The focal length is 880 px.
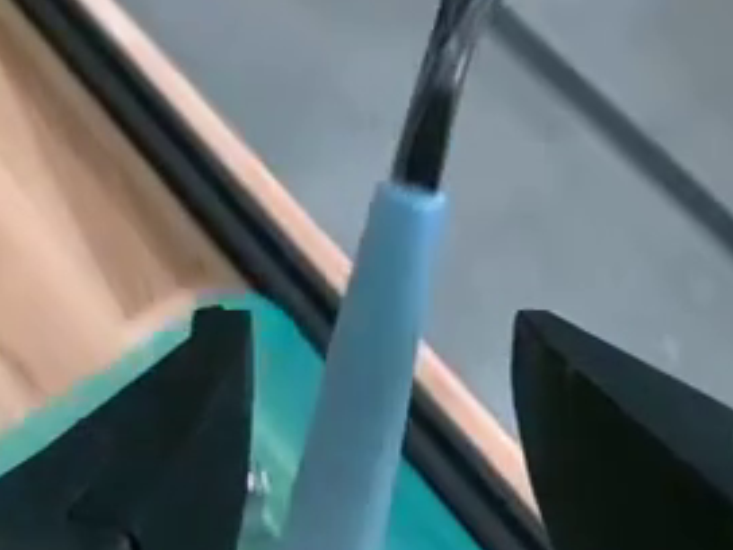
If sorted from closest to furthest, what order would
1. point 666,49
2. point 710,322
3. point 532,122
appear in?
point 710,322, point 532,122, point 666,49

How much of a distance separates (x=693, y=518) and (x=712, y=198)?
5.399 feet

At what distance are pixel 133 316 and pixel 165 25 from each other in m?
1.278

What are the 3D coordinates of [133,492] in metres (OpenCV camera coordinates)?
(-0.017, 0.015, 0.063)

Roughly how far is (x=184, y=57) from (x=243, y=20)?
0.484 ft

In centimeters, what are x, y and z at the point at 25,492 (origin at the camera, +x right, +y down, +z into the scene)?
(-2.4, 1.5, 6.3)

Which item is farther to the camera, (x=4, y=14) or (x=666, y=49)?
(x=666, y=49)

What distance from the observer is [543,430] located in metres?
0.099

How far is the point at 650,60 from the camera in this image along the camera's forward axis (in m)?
1.756

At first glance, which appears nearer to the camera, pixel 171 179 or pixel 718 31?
pixel 171 179

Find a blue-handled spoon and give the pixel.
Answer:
[367,362]

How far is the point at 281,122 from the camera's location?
1.450 meters

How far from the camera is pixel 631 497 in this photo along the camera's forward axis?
80 millimetres

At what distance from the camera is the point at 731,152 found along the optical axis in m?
1.672

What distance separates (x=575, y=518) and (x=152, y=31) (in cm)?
152.4

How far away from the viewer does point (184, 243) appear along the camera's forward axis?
1.179 ft

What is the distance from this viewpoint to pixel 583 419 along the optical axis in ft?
0.290

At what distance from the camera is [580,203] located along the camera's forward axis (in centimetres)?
151.8
